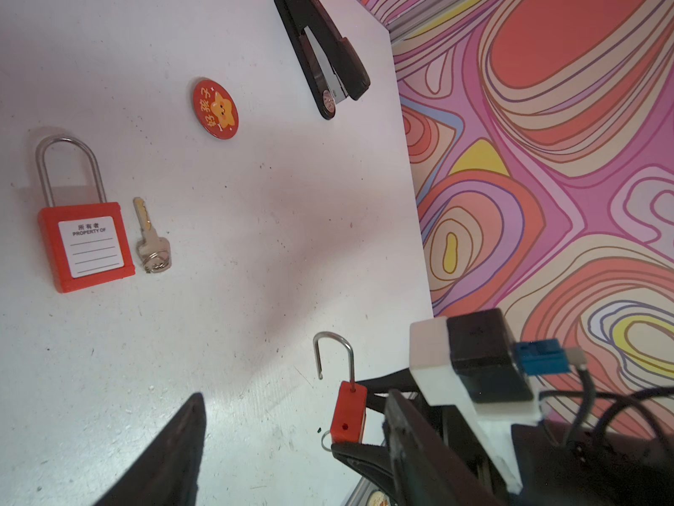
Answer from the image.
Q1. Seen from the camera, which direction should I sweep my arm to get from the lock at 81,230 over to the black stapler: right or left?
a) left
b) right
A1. b)

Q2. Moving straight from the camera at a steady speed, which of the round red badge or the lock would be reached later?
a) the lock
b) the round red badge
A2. b)

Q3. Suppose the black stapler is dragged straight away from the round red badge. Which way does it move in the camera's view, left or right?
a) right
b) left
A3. a)

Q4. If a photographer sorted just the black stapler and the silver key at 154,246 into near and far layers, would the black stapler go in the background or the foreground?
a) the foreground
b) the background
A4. b)

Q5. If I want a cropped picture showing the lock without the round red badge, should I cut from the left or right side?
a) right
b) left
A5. a)

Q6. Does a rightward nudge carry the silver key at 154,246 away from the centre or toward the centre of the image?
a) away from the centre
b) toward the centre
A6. b)

